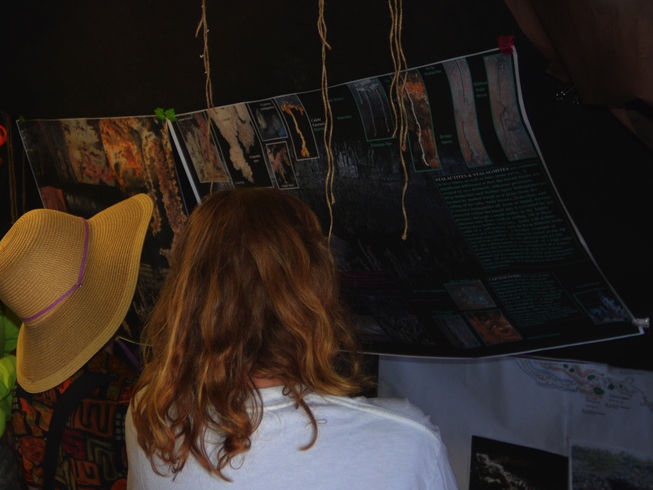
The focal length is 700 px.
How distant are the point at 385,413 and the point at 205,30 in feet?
3.69

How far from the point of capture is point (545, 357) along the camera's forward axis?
195 cm

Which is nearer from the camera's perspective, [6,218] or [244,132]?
[244,132]

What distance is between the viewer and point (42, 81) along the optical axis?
89.7 inches

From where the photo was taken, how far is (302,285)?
102cm

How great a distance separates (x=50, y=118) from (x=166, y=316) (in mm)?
1602

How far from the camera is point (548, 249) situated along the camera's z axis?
1510 millimetres

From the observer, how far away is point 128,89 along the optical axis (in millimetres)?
2025

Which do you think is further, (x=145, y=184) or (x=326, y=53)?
(x=145, y=184)

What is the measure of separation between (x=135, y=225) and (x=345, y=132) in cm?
56

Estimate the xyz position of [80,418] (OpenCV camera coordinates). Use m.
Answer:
(-0.51, 0.36, 1.41)

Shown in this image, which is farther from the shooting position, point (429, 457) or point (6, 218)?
point (6, 218)

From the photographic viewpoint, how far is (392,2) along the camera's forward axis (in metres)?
1.38

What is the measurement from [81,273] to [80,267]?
1cm

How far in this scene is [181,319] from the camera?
1025 mm

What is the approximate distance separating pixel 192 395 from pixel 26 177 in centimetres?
222

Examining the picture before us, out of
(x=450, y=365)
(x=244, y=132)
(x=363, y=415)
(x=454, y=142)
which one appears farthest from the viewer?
(x=450, y=365)

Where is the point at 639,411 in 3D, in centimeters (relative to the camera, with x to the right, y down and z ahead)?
(79, 42, 181)

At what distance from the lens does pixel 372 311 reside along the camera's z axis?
1996 mm

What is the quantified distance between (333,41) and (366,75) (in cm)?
10

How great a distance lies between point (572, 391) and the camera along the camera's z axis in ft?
6.29

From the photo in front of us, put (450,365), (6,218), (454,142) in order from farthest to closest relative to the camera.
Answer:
(6,218), (450,365), (454,142)

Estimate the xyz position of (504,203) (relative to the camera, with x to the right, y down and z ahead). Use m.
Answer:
(0.37, -0.09, 1.48)
